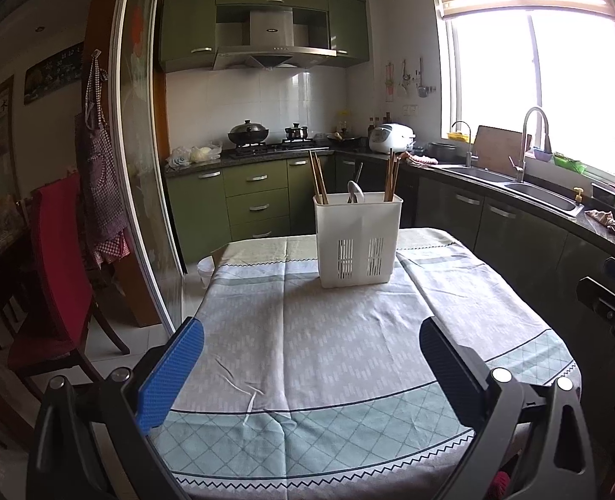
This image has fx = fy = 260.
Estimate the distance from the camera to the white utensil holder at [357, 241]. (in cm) 42.4
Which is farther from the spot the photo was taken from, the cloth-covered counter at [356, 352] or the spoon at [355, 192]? spoon
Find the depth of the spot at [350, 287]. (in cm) 46.5
